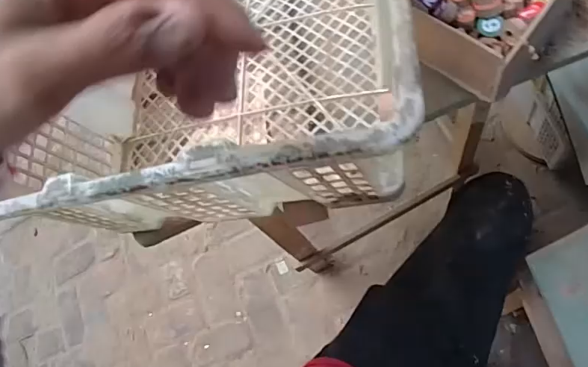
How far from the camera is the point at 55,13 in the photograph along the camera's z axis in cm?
11.9

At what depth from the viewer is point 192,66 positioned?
162mm

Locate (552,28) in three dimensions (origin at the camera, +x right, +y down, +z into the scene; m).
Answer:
(0.274, -0.174, 0.419)

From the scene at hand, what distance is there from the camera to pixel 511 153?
1.121 metres

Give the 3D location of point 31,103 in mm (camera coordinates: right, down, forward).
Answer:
(-76, -24, 115)

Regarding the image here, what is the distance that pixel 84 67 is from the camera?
0.116 meters

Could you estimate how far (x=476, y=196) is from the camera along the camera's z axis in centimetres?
59.8

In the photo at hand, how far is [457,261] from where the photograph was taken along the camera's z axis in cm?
54.3

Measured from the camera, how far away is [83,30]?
0.385 feet

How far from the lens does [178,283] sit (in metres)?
1.221

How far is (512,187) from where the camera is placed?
59.1 centimetres
